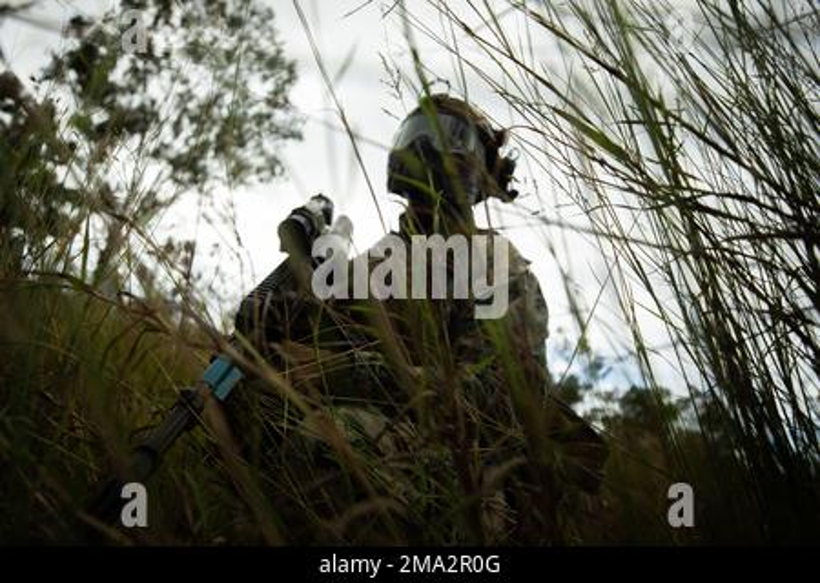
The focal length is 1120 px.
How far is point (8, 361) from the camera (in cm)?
215.0
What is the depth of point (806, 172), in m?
1.942
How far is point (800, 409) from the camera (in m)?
1.892
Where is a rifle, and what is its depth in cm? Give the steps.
Position in the image: (221, 363)
Edges: (101, 520), (330, 203)
Span in pixels = √((330 − 101)² + (520 − 203)²) = 391 px
True span ≈ 75.0 cm
Distance = focal length × true span / span in pixels = 1120 × 75.0 / 391 = 214.8 cm
